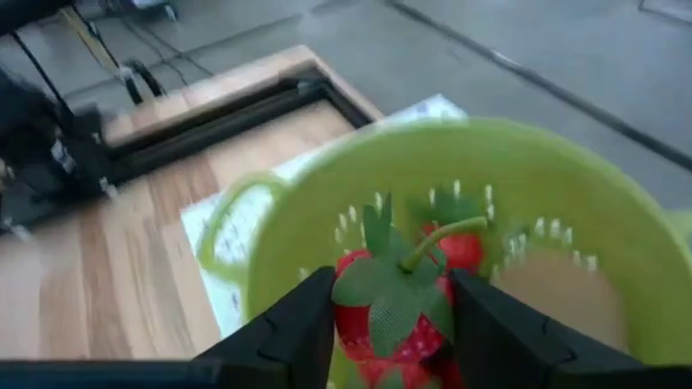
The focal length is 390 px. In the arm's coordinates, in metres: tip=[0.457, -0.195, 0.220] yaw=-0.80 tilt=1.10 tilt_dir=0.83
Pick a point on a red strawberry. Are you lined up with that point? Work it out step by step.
Red strawberry: at (390, 314)
Where the gripper would land, going straight down: (394, 283)
Gap right in the picture ≈ -0.001 m
Gap up in the picture ≈ -0.013 m
Picture right, in the arm's axes = (cos(yaw), sin(yaw)) = (cos(-0.80), sin(-0.80)) = (0.697, -0.717)
Picture up, in the arm's axes = (-sin(yaw), cos(yaw)) = (0.717, 0.697)
Move = gap right · picture right + gap up · picture up = -0.001 · (0.697, -0.717) + (-0.013) · (0.717, 0.697) = (-0.010, -0.008) m
Goal = tip + move = (0.457, -0.195) + (-0.010, -0.008) = (0.447, -0.203) m
Distance to move = √((-0.010)² + (-0.008)²) = 0.013 m
Lined up (within 0.02 m)? 0.013 < 0.02, so yes
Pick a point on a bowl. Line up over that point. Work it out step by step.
Bowl: at (571, 228)
Where the gripper would land, going straight down: (394, 283)
Gap right in the picture ≈ 0.077 m
Gap up in the picture ≈ 0.049 m
Picture right, in the arm's axes = (cos(yaw), sin(yaw)) = (cos(-0.80), sin(-0.80)) = (0.697, -0.717)
Picture up, in the arm's axes = (-sin(yaw), cos(yaw)) = (0.717, 0.697)
Move = gap right · picture right + gap up · picture up = 0.077 · (0.697, -0.717) + 0.049 · (0.717, 0.697) = (0.089, -0.021) m
Goal = tip + move = (0.457, -0.195) + (0.089, -0.021) = (0.546, -0.216) m
Distance to move = √(0.089² + (-0.021)²) = 0.091 m
Lined up already (within 0.02 m)? 0.091 ≥ 0.02, so no
